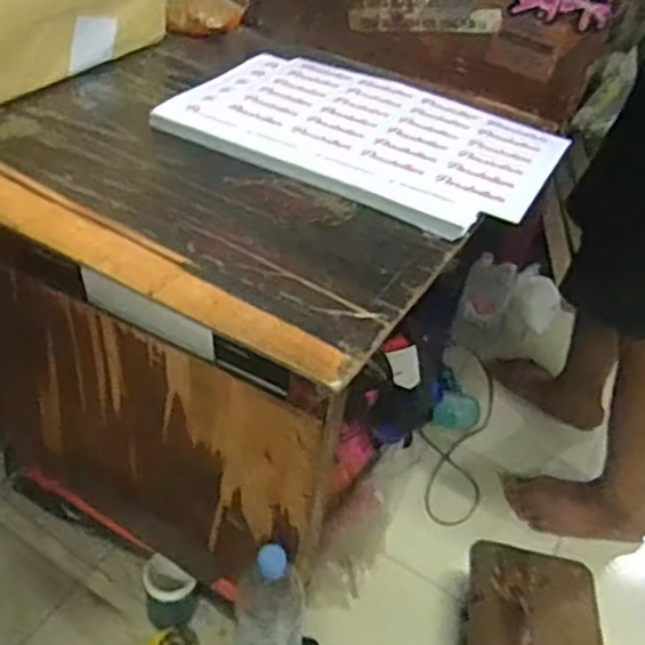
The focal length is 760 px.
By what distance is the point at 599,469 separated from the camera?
1.46 m

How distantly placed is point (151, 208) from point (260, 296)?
0.15 m

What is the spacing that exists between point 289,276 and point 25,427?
0.76 metres

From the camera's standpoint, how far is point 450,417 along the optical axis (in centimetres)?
153.6

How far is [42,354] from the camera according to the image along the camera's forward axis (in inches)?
41.52

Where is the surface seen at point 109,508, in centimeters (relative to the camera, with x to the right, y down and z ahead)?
(-32.6, 28.1, 116.4)

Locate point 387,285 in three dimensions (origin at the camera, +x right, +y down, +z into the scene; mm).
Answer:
(48, -29, 584)

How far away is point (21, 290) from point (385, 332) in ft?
2.00

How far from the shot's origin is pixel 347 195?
26.28 inches

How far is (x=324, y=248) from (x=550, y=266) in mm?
1354

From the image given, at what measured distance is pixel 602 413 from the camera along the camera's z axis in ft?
4.95

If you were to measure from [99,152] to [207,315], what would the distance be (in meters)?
0.26

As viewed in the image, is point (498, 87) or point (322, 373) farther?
point (498, 87)

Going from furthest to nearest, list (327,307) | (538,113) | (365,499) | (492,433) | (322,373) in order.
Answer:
1. (492,433)
2. (365,499)
3. (538,113)
4. (327,307)
5. (322,373)

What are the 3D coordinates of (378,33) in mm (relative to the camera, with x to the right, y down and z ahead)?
(69, -356, 917)

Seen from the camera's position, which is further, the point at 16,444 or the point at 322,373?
the point at 16,444

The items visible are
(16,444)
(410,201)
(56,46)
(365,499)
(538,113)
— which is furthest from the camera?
(365,499)

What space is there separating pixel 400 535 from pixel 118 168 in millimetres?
888

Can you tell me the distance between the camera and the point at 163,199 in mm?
642

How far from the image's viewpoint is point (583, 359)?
4.809ft

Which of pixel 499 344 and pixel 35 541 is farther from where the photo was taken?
pixel 499 344

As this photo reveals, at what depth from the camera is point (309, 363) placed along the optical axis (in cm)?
51.2

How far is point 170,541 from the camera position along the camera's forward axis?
1.13 metres
